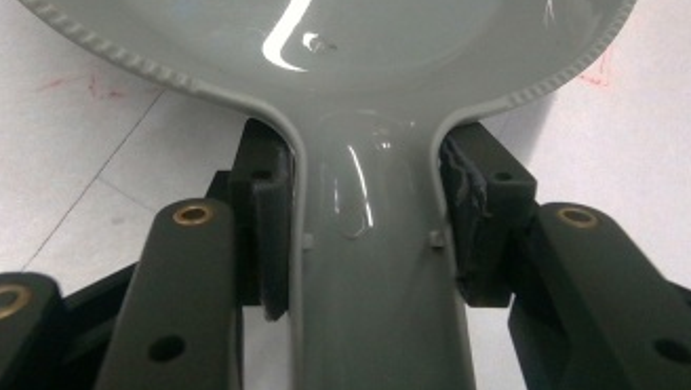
What's farther from the viewpoint: the spot at [670, 24] or the dustpan @ [304, 9]? Answer: The spot at [670, 24]
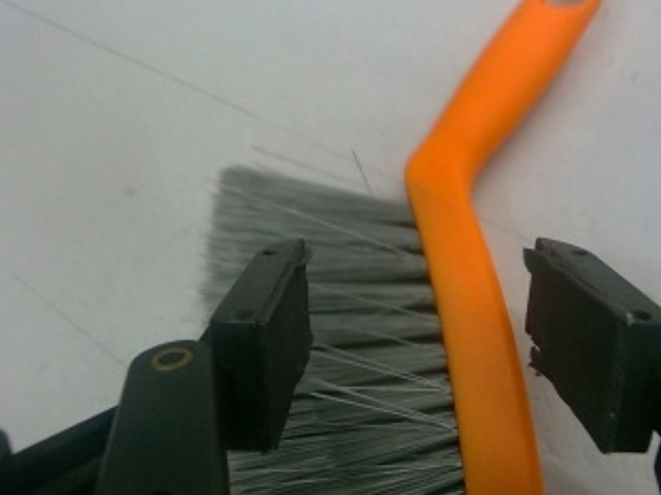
What's farther from the viewpoint: the spot at [462, 260] or the spot at [69, 230]? Answer: The spot at [69, 230]
